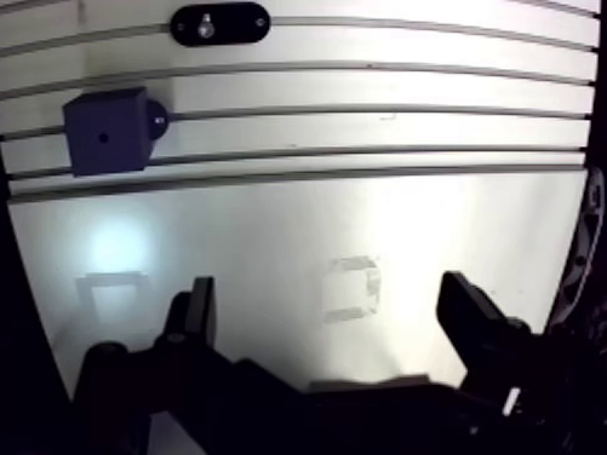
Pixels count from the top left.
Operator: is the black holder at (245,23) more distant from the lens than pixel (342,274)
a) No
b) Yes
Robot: a
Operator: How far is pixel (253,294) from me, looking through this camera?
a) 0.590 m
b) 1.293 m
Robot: a
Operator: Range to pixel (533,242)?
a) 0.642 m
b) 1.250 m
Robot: a
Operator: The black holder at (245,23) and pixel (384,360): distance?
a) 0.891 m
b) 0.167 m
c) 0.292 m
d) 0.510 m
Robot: d
